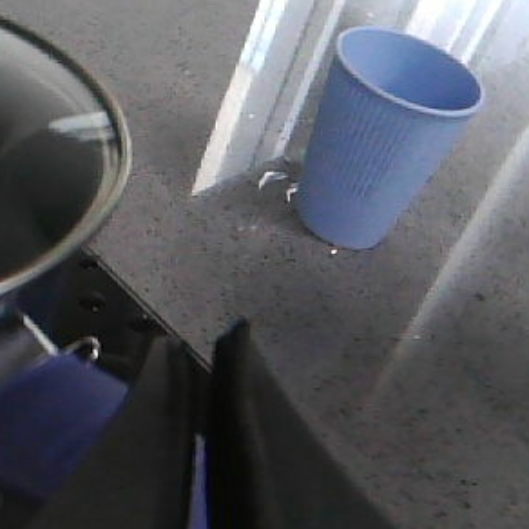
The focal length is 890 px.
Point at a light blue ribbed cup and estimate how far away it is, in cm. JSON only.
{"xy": [397, 104], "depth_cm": 43.2}
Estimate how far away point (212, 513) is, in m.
0.10
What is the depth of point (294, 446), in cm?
8.5
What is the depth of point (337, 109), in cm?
45.3
